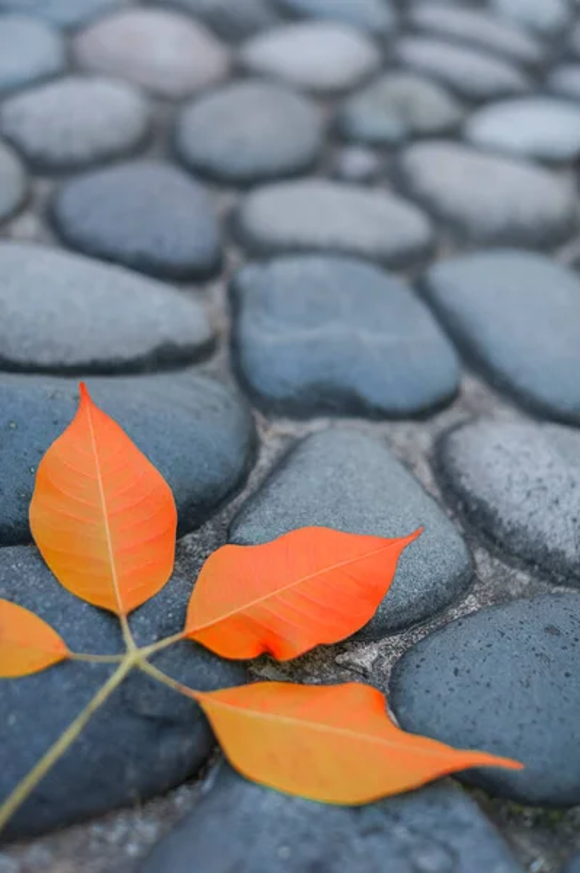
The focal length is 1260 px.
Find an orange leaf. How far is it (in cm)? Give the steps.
Pixel: (329, 741)
Opposite edges: (192, 694), (521, 767)
Apparent size = √((521 - 192)² + (767 - 694)²) = 337 px
Physical size ≈ 7.8 cm
Distance from the camera = focal length · physical size / apparent size = 1260 · 7.8 / 337 = 29.2 cm
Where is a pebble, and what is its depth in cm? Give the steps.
Pixel: (332, 834)
Opposite edges: (163, 840), (500, 837)
Apparent size = √((500 - 163)² + (840 - 837)²) = 337 px
Physical size ≈ 7.8 cm
Distance from the camera = focal length · physical size / apparent size = 1260 · 7.8 / 337 = 29.2 cm
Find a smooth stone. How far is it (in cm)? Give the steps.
Pixel: (369, 509)
Opposite edges: (282, 463), (465, 588)
Apparent size = √((465 - 282)² + (588 - 463)²) = 222 px
Physical size ≈ 6.5 cm
Distance from the camera = focal length · physical size / apparent size = 1260 · 6.5 / 222 = 36.9 cm
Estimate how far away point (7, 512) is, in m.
0.349
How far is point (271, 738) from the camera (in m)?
0.290
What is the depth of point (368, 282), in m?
0.466
